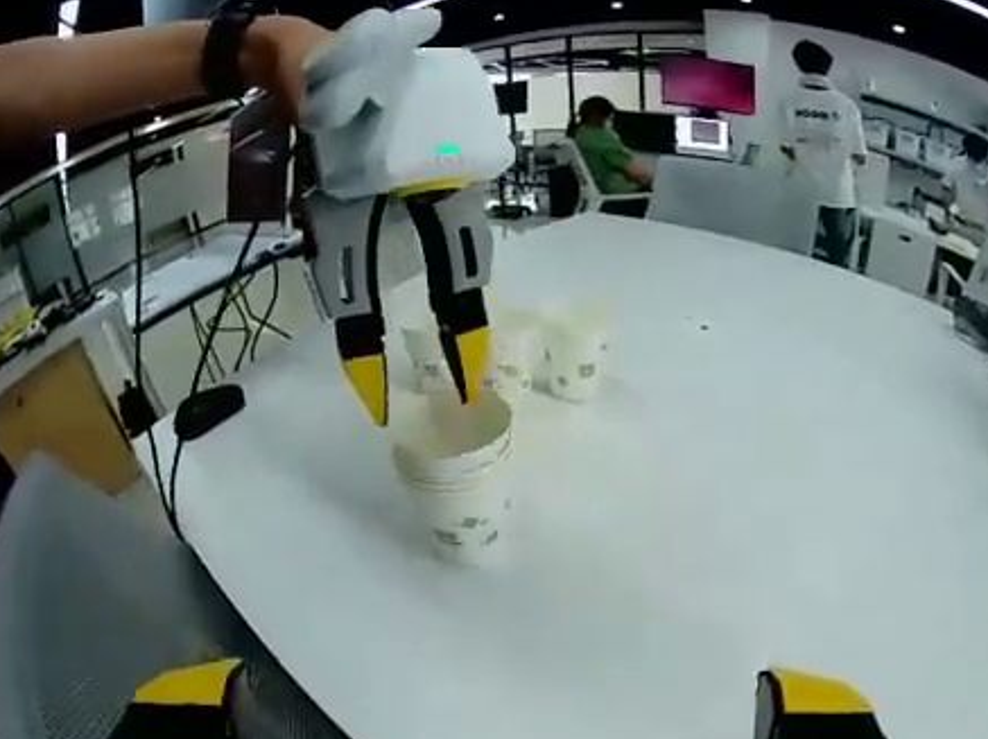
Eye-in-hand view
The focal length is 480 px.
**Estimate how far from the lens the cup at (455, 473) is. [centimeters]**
roughly 26 centimeters

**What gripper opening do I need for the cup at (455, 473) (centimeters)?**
roughly 6 centimeters

